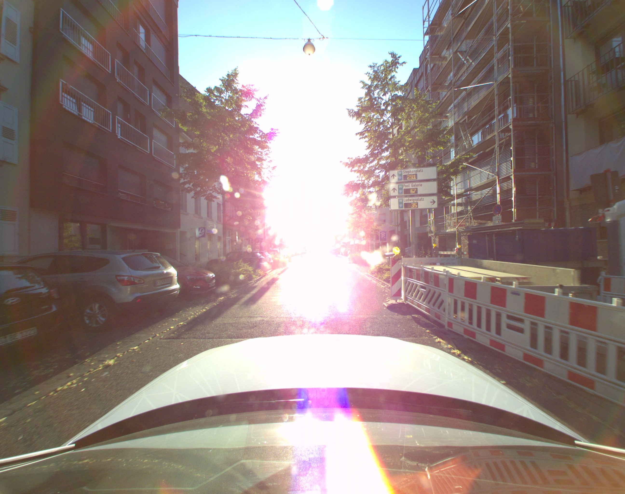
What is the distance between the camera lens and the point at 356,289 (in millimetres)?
8486

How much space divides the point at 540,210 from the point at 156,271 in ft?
45.9

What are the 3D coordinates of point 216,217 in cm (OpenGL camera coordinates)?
(-1010, 279, -2348)

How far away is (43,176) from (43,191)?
0.55m

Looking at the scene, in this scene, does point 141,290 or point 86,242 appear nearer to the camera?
point 141,290

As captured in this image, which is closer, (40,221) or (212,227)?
(40,221)

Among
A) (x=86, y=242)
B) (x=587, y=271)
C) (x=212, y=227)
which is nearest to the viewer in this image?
(x=587, y=271)

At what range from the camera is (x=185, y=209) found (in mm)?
18240

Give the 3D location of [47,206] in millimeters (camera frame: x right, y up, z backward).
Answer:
(-10076, 1434, -8741)

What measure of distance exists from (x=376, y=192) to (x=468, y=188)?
4.76m

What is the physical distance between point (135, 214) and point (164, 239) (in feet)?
13.6

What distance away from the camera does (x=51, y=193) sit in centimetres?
887

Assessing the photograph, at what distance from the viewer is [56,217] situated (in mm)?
9206

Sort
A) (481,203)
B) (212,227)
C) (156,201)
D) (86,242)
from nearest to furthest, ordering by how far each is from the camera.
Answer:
(86,242) → (481,203) → (156,201) → (212,227)

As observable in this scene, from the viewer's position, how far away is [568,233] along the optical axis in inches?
235

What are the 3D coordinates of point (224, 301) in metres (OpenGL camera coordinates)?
(-2.86, -1.69, -7.24)

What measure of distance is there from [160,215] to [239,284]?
8897 millimetres

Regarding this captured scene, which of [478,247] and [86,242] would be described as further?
[86,242]

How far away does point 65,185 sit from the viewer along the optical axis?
9341mm

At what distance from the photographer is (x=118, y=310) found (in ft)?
14.8

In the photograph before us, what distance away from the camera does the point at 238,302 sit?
23.0 ft

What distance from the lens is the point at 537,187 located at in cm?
991

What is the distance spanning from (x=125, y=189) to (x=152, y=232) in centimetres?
489
